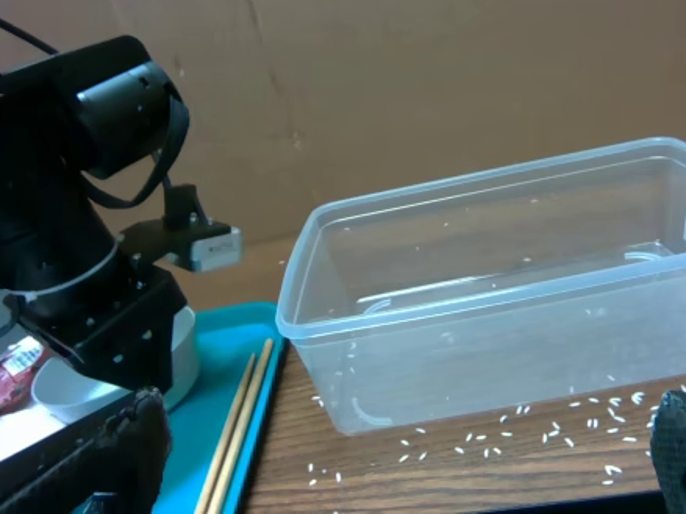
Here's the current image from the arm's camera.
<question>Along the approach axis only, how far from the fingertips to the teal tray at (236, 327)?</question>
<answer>326 mm</answer>
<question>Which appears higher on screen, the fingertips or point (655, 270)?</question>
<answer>Point (655, 270)</answer>
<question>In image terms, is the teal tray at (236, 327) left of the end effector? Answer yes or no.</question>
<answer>Yes</answer>
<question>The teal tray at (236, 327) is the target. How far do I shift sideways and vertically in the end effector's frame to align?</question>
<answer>165 mm left, 211 mm down</answer>
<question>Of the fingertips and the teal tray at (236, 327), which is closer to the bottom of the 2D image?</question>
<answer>The fingertips</answer>
